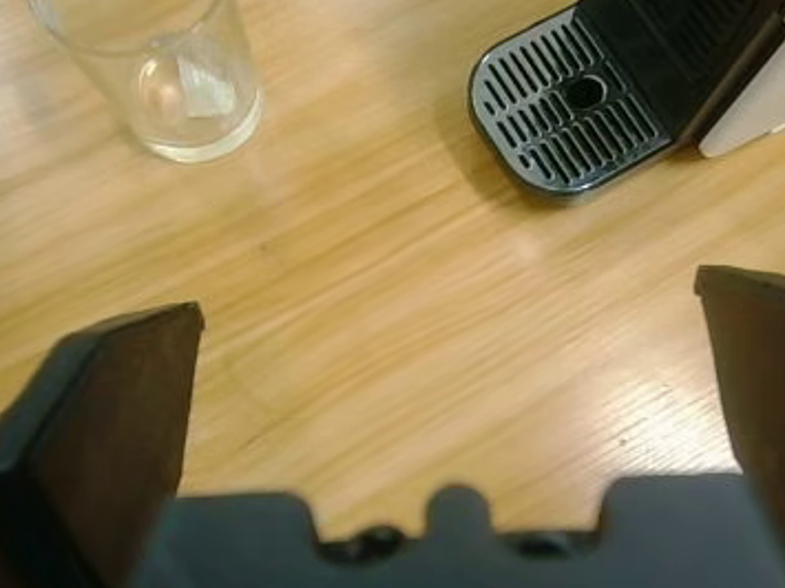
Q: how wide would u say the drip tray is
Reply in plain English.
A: 7.1 centimeters or so.
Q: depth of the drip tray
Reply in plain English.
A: The drip tray sits about 30.4 centimeters away.
